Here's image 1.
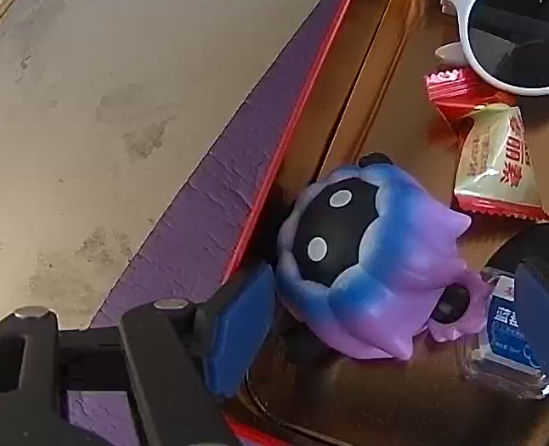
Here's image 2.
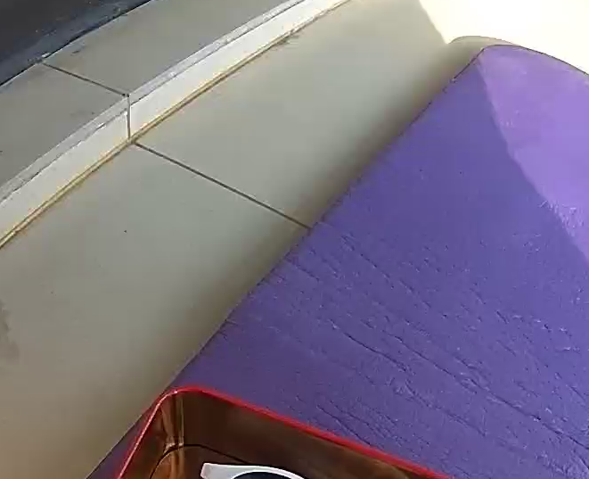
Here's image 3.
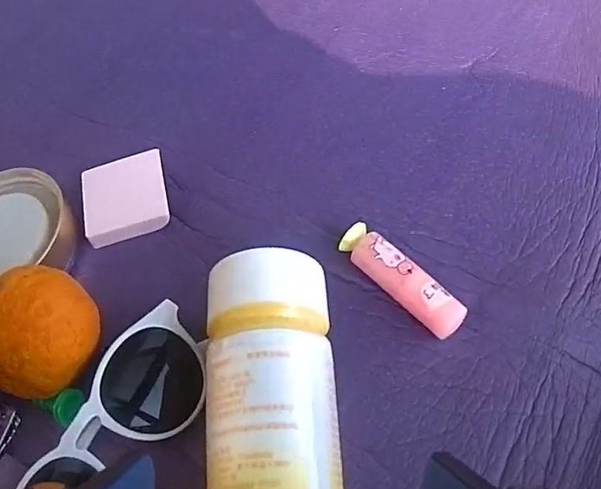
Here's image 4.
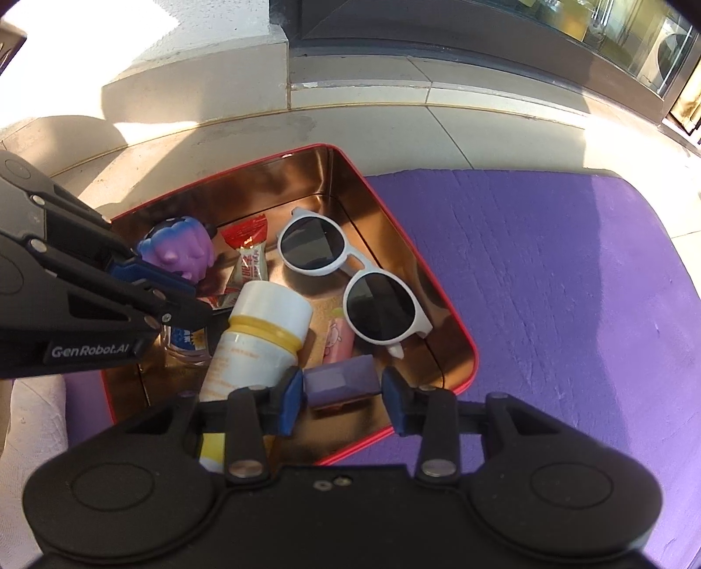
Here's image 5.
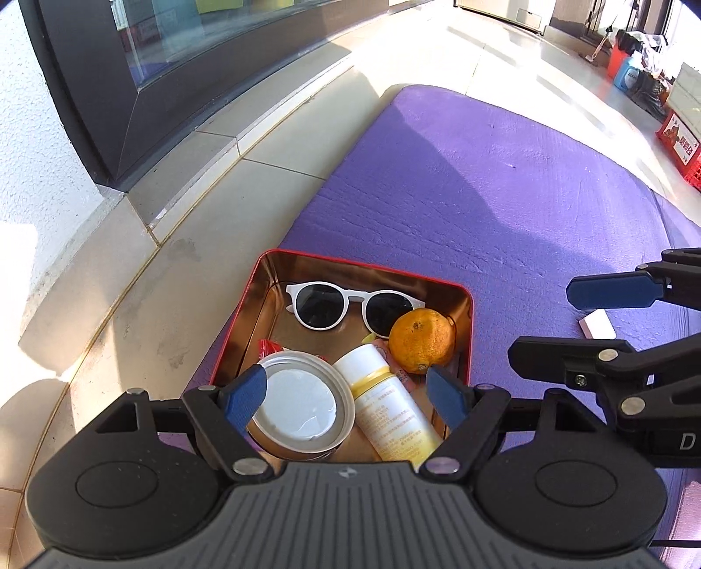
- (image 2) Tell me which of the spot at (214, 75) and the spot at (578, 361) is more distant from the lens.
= spot at (214, 75)
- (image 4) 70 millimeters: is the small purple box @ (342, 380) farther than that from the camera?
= Yes
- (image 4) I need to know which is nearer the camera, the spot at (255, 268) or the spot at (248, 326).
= spot at (248, 326)
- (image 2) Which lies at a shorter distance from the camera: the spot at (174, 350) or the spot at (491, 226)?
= spot at (174, 350)
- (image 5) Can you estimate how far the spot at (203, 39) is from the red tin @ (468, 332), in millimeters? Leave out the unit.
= 593
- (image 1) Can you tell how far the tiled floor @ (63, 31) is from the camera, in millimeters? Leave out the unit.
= 286
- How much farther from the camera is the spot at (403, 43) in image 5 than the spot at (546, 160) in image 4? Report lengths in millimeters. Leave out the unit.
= 429
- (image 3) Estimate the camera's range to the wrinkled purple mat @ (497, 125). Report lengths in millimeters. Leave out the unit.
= 291
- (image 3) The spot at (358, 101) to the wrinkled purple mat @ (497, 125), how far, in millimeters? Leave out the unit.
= 76
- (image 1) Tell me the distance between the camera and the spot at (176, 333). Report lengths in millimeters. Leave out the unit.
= 104
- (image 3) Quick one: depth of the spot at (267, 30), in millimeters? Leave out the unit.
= 347
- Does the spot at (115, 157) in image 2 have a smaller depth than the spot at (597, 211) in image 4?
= No
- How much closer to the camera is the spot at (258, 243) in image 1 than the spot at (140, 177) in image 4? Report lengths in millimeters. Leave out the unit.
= 134
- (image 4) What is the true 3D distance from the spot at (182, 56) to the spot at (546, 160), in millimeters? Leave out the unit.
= 490
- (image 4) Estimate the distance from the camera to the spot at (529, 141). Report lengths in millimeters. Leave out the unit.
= 392
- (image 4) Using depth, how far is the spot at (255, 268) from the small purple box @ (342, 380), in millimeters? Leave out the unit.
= 98
